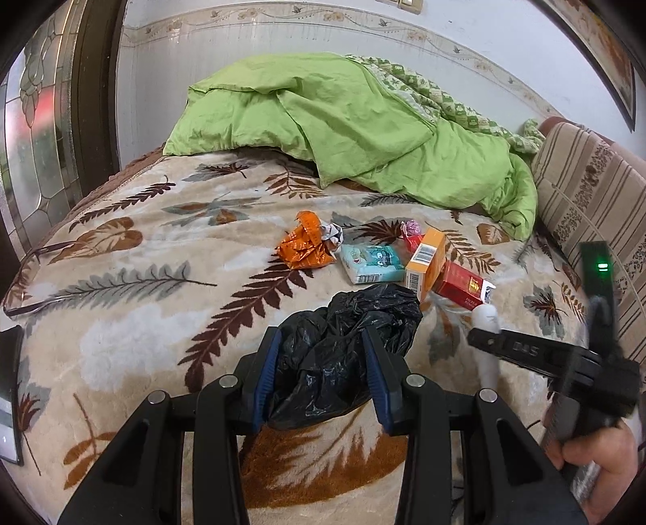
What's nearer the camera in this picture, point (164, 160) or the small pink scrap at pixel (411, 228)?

small pink scrap at pixel (411, 228)

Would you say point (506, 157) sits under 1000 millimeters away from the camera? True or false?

True

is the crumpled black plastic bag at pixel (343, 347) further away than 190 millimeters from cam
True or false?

False

